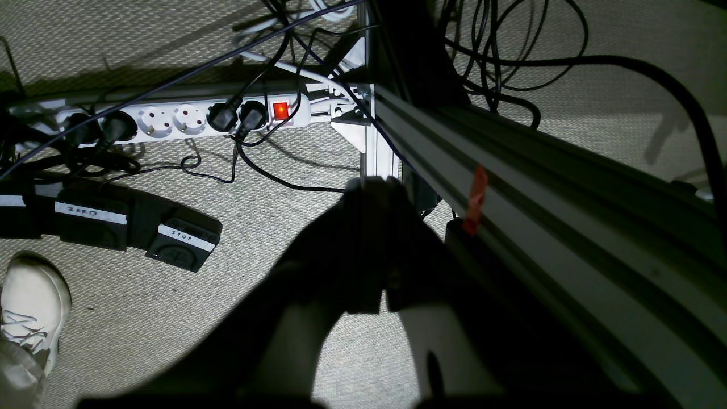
The metal rail at (539,187) has a depth from the camera of 0.161 m.
Looking through the camera, the white shoe at (28,307) is about 0.547 m away.
Measured from the camera, the power strip at (187,117) is 0.422 m away.
The depth of the point at (242,53) is 0.468 m.
Between the point at (163,291) and the point at (540,199), the one more in the foreground is the point at (540,199).
From the viewpoint of this photo, the point at (171,217) is 0.560 m away.
Ranking the point at (313,141) and the point at (239,58) by depth, the farther comes out as the point at (313,141).
